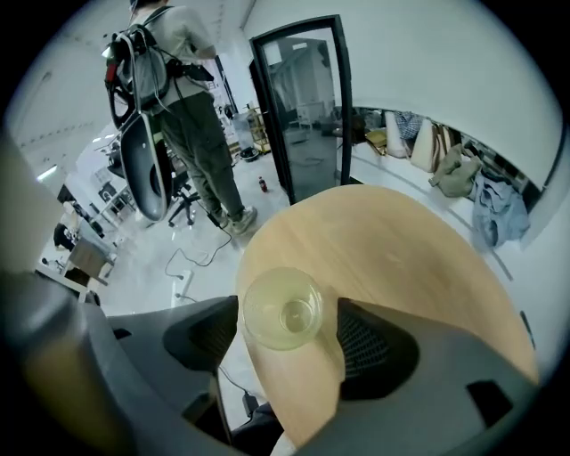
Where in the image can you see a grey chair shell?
(147,177)

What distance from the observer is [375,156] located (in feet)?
2.249

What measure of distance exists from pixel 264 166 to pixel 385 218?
1775 mm

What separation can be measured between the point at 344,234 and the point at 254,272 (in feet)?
0.631

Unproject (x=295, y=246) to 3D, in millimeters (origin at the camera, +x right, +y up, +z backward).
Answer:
(21, -32, -266)

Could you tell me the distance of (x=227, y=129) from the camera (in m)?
2.543

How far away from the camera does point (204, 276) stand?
791 mm

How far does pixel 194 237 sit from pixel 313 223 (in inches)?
46.22

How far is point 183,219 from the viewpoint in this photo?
1.320 m

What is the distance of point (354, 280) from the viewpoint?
19.9 centimetres

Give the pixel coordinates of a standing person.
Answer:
(192, 97)

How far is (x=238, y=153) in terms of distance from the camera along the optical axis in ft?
7.821

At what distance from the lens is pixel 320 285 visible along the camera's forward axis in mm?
207

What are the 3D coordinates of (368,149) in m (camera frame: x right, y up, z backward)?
(0.531, 0.518, -0.704)

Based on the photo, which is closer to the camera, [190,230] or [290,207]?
[290,207]

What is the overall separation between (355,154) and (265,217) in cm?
81.7

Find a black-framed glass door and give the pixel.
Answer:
(306, 107)

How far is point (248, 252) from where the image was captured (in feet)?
0.916

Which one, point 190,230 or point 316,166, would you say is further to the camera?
point 190,230

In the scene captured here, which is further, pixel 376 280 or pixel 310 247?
pixel 310 247
